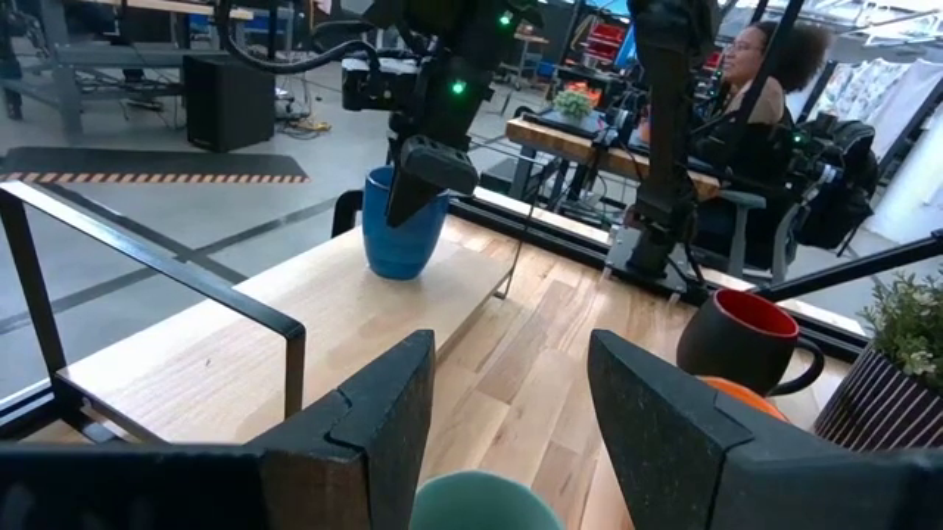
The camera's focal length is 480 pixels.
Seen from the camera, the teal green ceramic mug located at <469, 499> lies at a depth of 255 mm.
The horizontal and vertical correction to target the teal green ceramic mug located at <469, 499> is 13 mm to the left and 148 mm down.
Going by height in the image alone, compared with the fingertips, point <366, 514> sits lower.
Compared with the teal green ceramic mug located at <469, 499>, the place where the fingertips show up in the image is higher.
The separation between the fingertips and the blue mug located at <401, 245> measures 384 mm.
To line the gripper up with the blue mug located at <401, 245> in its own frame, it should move 85 mm to the left and 86 mm down.
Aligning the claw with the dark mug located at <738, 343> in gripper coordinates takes 246 mm to the right and 170 mm down.
